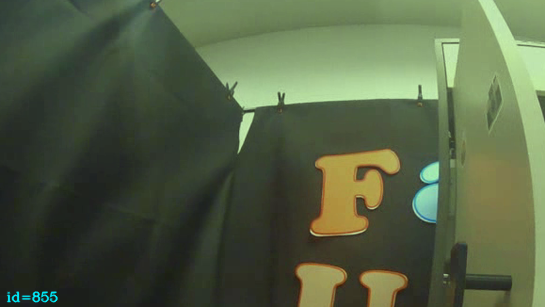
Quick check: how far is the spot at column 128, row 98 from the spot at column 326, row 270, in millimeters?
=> 719 mm
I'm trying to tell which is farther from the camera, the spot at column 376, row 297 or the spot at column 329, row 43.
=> the spot at column 329, row 43
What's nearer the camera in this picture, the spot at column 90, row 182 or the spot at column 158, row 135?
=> the spot at column 90, row 182
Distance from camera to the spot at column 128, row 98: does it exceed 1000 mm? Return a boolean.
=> false
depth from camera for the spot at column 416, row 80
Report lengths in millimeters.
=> 2013 mm
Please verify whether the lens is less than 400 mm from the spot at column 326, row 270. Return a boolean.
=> false
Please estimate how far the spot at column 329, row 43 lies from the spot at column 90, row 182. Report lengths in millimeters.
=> 2546 mm
